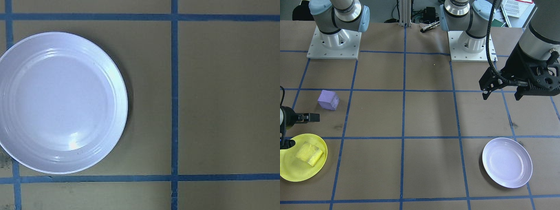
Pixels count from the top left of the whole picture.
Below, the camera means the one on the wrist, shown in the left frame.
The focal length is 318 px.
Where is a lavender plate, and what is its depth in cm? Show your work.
Location: (57, 100)
Opposite edges: (56, 32), (56, 173)
Size in pixels = 173 - 32 = 141 px
True size ≈ 19.9 cm
Depth = focal length · true size / size in pixels = 318 · 19.9 / 141 = 44.9 cm
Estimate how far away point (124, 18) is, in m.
0.465
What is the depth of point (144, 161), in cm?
48.6
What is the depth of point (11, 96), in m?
0.463
